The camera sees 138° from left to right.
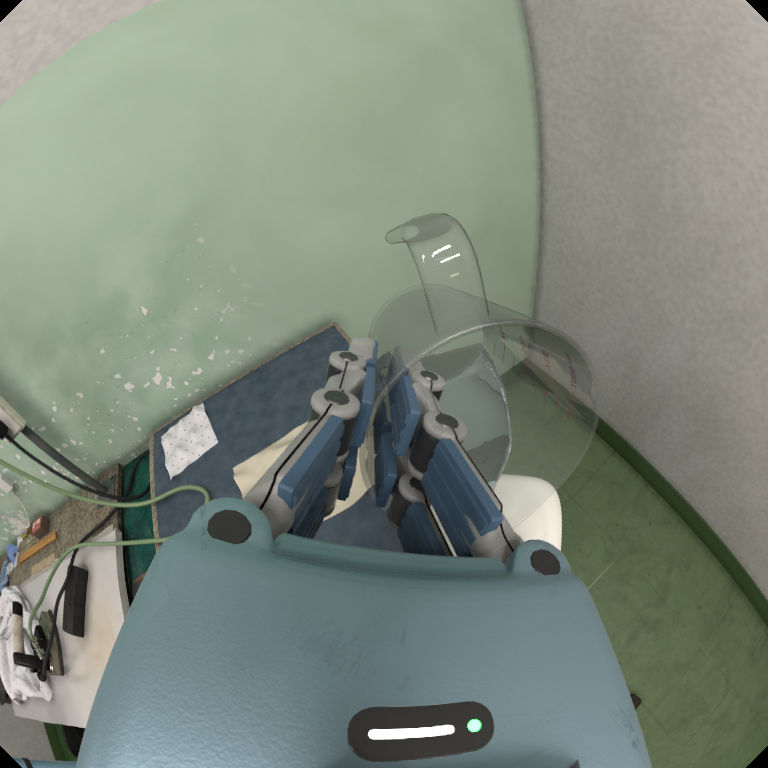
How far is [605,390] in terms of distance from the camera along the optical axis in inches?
43.18

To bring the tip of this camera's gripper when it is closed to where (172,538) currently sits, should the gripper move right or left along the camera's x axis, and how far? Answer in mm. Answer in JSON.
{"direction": "left", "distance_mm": 30}

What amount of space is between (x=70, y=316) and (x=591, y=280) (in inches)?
59.11

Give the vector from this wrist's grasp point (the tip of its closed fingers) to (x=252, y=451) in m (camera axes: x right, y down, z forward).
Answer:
(-0.259, 0.126, 0.440)

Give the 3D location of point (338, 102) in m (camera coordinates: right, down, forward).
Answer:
(-0.095, -0.589, 0.476)

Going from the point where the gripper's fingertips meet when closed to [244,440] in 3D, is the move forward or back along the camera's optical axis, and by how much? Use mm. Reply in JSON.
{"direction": "forward", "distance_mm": 463}

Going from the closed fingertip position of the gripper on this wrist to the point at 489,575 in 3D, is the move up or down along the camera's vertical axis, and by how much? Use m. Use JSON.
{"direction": "down", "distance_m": 0.028}

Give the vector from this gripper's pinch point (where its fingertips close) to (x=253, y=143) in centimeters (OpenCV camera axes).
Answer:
(-25.1, -48.0, 31.2)

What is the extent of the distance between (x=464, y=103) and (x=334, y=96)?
1.179ft

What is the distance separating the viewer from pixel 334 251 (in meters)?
0.705

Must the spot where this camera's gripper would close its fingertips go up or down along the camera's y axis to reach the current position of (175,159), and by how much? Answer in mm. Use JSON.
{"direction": "up", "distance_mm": 431}

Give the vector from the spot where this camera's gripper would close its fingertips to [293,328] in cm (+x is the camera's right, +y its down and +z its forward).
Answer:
(-22.5, -15.0, 62.8)

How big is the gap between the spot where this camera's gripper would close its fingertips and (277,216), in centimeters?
61.1

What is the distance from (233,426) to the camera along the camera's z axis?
0.644 metres

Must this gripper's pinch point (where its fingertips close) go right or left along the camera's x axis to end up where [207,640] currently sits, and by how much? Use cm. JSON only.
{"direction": "left", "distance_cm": 1.8}

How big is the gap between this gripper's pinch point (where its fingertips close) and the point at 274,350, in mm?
701

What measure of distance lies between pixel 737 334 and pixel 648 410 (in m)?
0.502

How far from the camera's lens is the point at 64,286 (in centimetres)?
39.5

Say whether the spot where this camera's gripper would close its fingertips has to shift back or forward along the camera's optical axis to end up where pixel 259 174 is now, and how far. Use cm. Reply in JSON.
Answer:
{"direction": "forward", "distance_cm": 36.0}

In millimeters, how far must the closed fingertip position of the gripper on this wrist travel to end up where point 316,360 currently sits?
600
